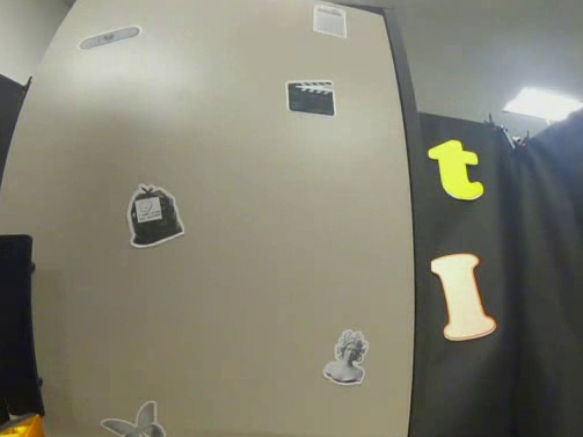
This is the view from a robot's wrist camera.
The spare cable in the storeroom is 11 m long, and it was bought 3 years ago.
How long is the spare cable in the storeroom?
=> The spare cable is 11 m long.
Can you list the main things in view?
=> There is a pale panel with several black-and-white stickers, a dark curtain, two letter shapes, a ceiling light, and something black and something orange at the left edge.
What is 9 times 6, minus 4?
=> 50
depth from camera for point <303, 276>
=> 25.5 cm
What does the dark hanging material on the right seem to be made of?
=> It seems to be made of fabric, like a curtain.
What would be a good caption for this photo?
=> Grey cut-out pictures dot a pale panel beside a dark curtain with two bright letters.
